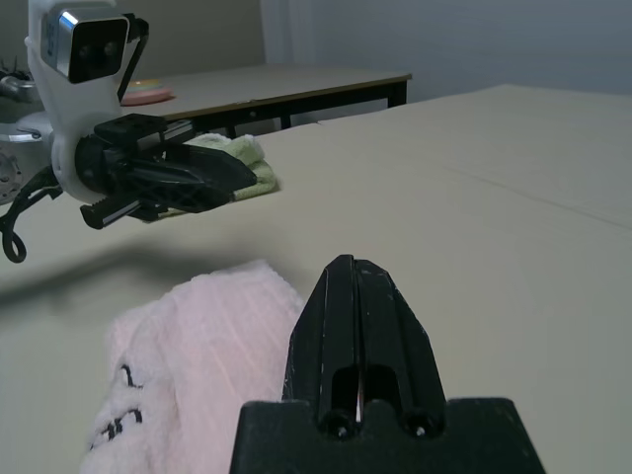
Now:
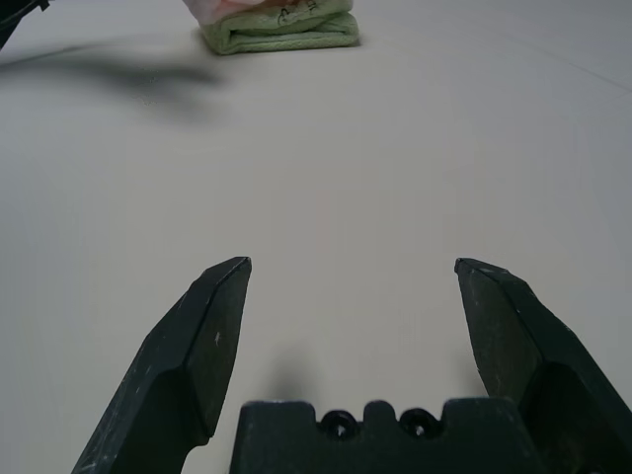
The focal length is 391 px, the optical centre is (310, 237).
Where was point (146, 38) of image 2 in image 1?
[71, 214]
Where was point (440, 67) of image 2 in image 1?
[354, 198]
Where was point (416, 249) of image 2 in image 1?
hidden
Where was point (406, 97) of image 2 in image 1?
[324, 238]
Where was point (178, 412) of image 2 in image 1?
on the gripper
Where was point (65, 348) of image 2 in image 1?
out of view
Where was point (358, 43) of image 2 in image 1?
[277, 189]
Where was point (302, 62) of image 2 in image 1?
[224, 216]
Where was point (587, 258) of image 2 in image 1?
[516, 399]
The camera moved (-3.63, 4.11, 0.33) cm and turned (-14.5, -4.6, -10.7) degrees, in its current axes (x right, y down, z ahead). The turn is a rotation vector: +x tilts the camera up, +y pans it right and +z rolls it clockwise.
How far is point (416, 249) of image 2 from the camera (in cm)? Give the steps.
Match in image 1: hidden, so can't triangulate
Depth: about 20.4 cm
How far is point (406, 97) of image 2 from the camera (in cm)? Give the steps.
Match in image 1: (324, 238)
Lens distortion: small
Corrected for the turn = (324, 238) rotated by (14.5, 4.6, 10.7) degrees = (366, 143)
Parallax in y = 143 - 97 = 46 px
Pixels from centre = 143 - 237 = -94 px
Depth = (focal length * move down - pixels from centre * move ahead) / parallax = (391 * 4.11 - (-94) * 0.33) / 46 = (1607.01 - (-31.02)) / 46 = 1638.03 / 46 = 35.6 cm
